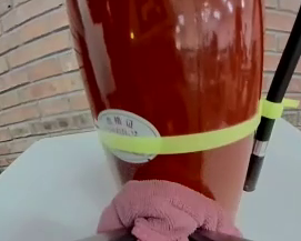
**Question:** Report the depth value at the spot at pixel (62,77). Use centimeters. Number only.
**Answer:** 46.8

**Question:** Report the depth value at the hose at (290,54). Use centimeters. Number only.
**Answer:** 9.9

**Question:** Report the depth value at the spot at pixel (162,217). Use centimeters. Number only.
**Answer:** 8.5

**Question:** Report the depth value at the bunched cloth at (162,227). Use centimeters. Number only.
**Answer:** 8.2

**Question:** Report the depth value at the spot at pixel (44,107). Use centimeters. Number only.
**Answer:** 50.7

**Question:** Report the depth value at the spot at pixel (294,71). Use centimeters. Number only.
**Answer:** 39.9

